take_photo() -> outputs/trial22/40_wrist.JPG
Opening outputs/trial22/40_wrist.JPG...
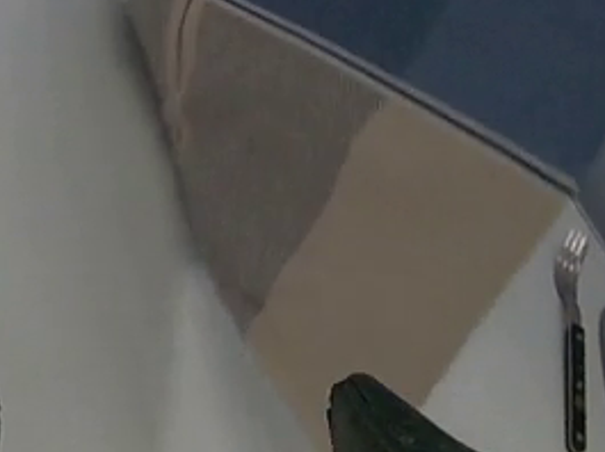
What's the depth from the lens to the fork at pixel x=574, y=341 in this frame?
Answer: 0.716 m
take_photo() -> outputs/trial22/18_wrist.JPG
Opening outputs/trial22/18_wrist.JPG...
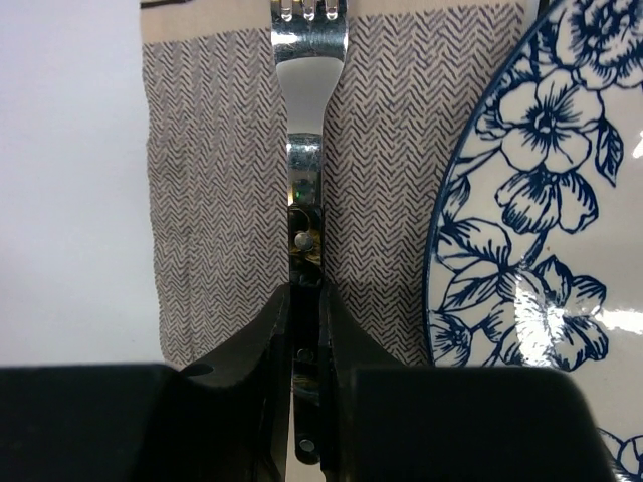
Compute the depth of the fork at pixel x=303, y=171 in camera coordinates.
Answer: 0.136 m
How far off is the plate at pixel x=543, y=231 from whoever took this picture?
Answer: 0.120 m
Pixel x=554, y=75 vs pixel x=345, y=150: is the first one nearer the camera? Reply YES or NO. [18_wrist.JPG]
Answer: YES
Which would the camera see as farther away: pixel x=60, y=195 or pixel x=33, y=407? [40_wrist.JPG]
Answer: pixel x=60, y=195
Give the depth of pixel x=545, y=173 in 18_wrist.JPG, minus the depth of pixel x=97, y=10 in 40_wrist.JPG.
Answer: -0.499 m
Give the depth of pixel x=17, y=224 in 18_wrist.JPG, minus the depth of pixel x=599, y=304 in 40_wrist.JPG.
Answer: -0.555 m
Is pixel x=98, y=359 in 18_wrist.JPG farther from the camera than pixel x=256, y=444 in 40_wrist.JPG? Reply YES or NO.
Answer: NO
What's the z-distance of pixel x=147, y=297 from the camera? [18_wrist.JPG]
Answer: 0.194 m
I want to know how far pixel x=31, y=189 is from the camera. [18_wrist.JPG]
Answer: 0.212 m
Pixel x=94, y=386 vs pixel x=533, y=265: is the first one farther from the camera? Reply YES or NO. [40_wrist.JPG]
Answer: NO
